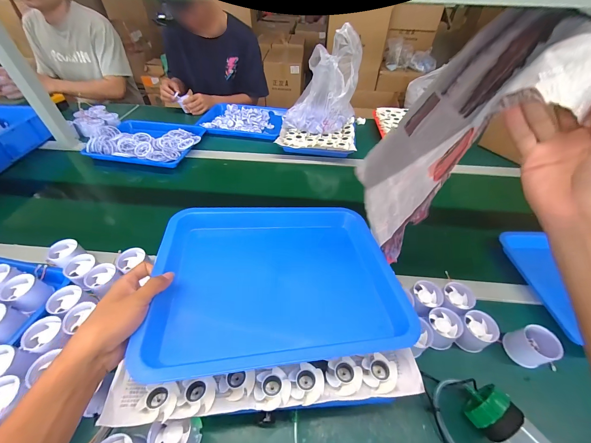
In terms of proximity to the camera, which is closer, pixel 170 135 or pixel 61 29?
pixel 170 135

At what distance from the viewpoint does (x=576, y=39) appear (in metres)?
0.234

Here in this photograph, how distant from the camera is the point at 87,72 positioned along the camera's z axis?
1.218m

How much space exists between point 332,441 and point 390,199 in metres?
0.380

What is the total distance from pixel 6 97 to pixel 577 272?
1.706 m

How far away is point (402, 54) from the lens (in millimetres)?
2179

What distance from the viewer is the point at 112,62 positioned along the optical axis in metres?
1.160

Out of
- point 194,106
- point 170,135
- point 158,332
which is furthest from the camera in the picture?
point 194,106

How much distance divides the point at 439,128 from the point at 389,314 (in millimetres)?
291

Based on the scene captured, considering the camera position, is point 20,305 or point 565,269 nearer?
point 565,269

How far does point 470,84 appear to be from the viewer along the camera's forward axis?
13.89 inches

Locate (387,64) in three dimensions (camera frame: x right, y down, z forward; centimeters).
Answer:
(83.0, -142.4, 225.6)

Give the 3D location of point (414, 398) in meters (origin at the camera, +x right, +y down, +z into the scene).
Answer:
(0.181, 0.270, 0.380)

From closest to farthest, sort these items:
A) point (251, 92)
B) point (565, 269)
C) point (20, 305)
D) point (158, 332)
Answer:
1. point (565, 269)
2. point (158, 332)
3. point (20, 305)
4. point (251, 92)

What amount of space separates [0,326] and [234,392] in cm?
42.2

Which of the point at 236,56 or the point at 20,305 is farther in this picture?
the point at 236,56

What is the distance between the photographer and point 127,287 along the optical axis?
11.60 inches

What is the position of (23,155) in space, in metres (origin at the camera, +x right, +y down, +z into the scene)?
(-0.881, -0.215, 0.808)

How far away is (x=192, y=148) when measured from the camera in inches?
33.36

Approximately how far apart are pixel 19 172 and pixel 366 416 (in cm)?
117.1

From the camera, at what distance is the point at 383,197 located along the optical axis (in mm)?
464

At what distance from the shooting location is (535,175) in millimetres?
250

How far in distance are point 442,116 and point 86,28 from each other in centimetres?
151.2
